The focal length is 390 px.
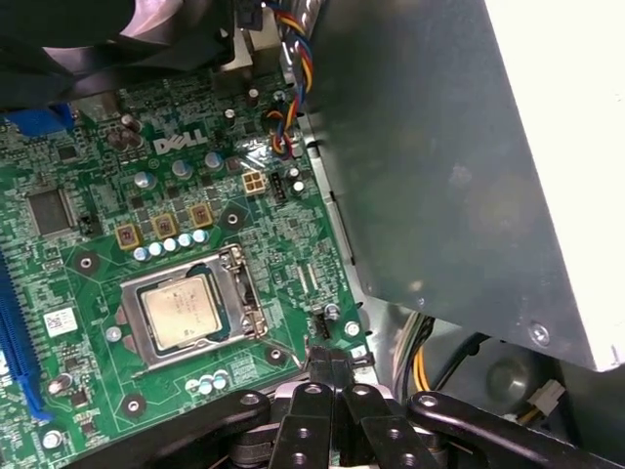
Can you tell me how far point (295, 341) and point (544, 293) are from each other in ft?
0.471

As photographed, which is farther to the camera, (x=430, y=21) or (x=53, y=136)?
(x=53, y=136)

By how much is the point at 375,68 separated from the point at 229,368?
0.158 metres

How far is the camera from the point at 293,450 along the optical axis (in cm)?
7.7

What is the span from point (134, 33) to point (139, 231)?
93 mm

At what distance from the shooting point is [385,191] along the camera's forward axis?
5.99 inches

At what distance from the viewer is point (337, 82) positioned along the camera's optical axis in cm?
16.5

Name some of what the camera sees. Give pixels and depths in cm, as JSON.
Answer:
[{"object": "green board", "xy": [89, 265], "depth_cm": 19.0}]

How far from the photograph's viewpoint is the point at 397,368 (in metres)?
0.211

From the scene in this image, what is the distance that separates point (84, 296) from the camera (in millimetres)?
190

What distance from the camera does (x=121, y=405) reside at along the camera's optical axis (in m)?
0.191

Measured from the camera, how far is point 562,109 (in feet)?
0.251

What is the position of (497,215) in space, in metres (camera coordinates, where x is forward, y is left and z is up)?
(0.091, -0.044, 0.006)

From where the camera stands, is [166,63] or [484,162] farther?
[166,63]

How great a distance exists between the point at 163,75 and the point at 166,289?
0.099 m

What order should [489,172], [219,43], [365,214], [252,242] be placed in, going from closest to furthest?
[489,172] < [219,43] < [365,214] < [252,242]

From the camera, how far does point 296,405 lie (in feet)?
0.329

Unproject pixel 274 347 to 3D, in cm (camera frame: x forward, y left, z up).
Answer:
(20.6, 1.9, -5.6)
